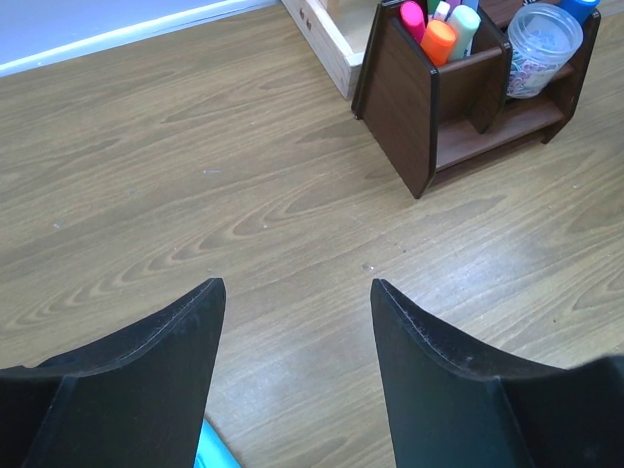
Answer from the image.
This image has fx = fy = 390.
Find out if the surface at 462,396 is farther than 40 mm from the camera yes
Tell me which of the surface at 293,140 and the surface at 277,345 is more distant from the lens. the surface at 293,140
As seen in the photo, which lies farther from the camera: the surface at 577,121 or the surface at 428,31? the surface at 577,121
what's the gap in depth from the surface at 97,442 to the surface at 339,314 about 295 mm
